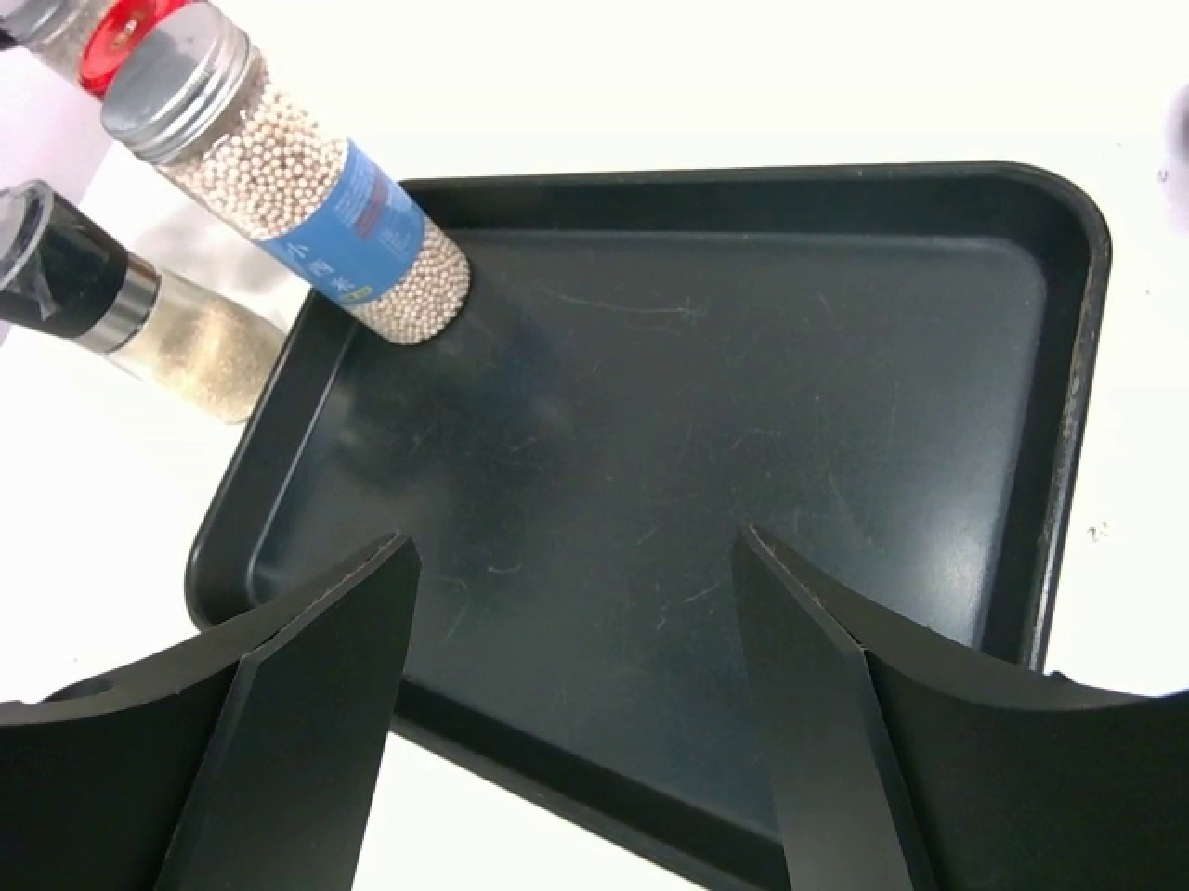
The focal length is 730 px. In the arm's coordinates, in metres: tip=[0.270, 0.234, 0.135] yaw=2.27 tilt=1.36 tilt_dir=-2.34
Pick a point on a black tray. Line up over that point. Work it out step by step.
Black tray: at (836, 357)
Where the gripper would land: (736, 647)
Gap right in the image ≈ 0.048 m
Gap up in the image ≈ 0.096 m
Image right, in the arm's axes = (cos(yaw), sin(yaw)) = (cos(2.27), sin(2.27)) = (-0.644, 0.765)
Image up, in the arm's axes = (-sin(yaw), cos(yaw)) = (-0.765, -0.644)
Move = gap right × image right + gap up × image up = 0.048 × (-0.644, 0.765) + 0.096 × (-0.765, -0.644) = (-0.104, -0.025) m
Goal = tip + move = (0.270, 0.234) + (-0.104, -0.025) = (0.166, 0.209) m
Length of the move = √((-0.104)² + (-0.025)²) = 0.107 m
Lined up before the move (within 0.02 m)? 0.107 ≥ 0.02, so no
